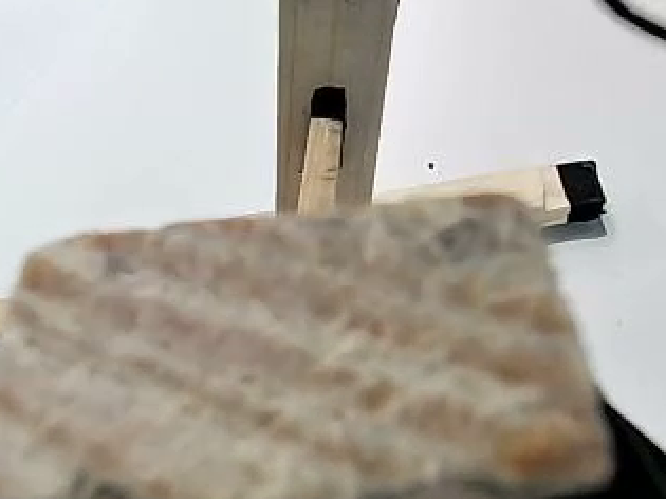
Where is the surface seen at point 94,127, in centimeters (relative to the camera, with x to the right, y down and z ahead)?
(-15.6, -7.9, 40.6)

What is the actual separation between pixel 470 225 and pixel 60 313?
4.1 cm

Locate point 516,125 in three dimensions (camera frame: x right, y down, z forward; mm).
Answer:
(99, -67, 360)

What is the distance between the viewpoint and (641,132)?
0.34 meters

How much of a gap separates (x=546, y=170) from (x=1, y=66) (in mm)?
402

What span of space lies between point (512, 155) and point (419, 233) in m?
0.30

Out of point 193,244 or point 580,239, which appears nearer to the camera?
point 193,244

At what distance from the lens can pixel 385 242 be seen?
2.46 inches

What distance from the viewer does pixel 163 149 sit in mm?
383

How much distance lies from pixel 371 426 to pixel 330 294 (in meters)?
0.01

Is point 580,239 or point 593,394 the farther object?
point 580,239

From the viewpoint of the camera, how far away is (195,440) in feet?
0.18

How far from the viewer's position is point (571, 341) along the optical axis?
0.205ft

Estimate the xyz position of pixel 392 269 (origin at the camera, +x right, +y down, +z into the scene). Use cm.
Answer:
(0.6, 0.2, 6.1)

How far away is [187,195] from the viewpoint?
1.160ft

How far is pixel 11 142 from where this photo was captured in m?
0.41

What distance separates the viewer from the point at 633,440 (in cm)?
6.4

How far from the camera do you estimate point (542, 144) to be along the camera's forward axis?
34.7 centimetres

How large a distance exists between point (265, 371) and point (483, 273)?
22 mm

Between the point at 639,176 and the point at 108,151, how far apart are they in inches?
11.59
